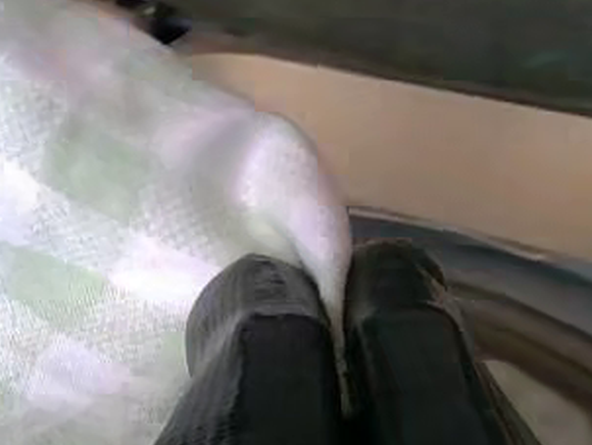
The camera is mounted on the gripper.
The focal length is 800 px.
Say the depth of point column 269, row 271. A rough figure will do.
The depth is 3 in.
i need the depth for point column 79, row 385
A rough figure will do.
Close to 4 in.
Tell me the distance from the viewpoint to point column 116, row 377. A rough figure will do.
It's about 4 in away.
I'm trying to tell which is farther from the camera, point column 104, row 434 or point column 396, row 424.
Point column 104, row 434 is farther.
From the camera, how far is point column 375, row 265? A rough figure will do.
Depth: 3 in.
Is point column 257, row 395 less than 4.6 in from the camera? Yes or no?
Yes.
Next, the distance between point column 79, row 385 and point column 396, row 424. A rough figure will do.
Close to 2 in.
